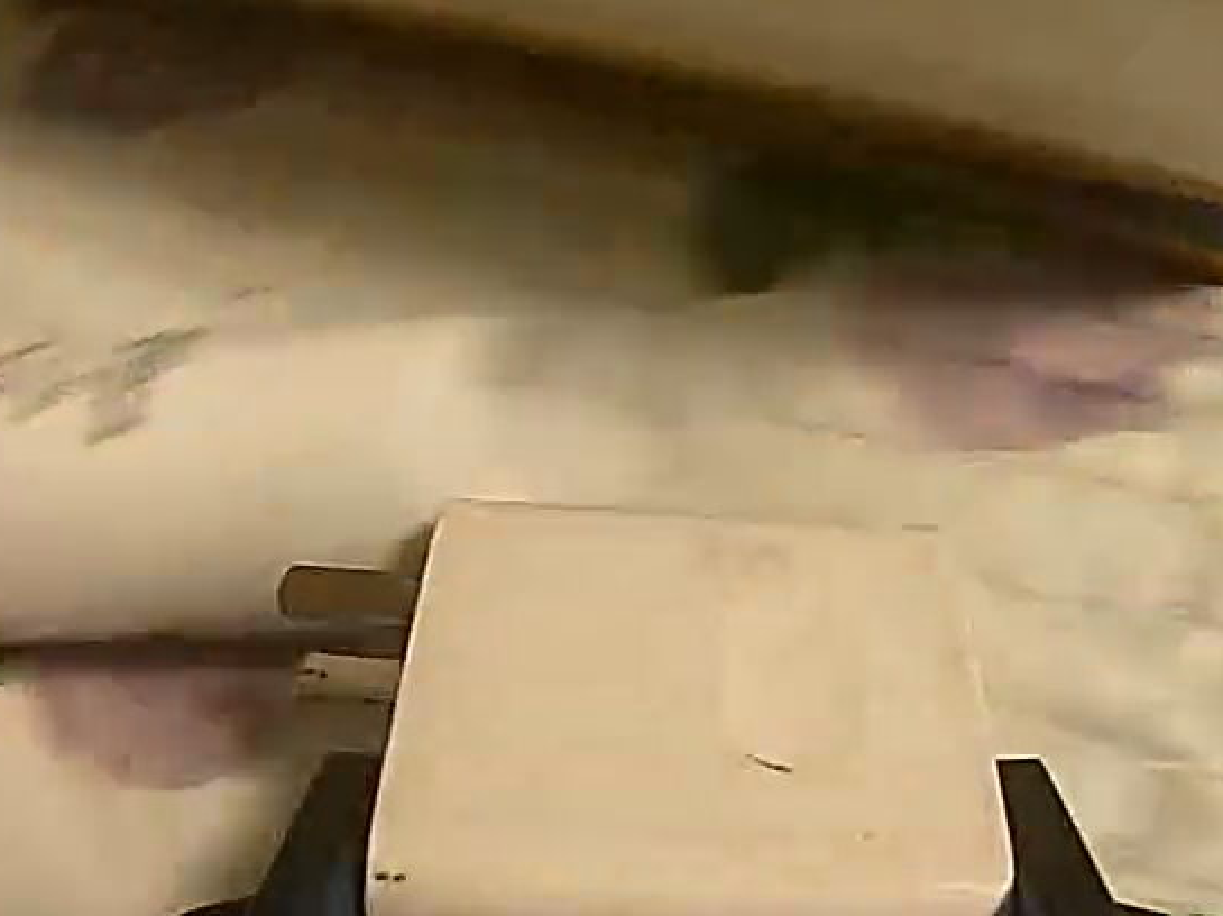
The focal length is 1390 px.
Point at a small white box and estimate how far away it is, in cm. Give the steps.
Position in the image: (692, 771)
Edge pixels: (385, 766), (999, 808)
Size in pixels = √((999 - 385)² + (808 - 766)²) = 615 px
Physical size ≈ 4.8 cm
Distance from the camera = focal length × physical size / size in pixels = 1390 × 4.8 / 615 = 10.8 cm
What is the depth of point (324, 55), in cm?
20.3
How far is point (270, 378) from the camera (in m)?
0.15
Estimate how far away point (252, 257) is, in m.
0.18
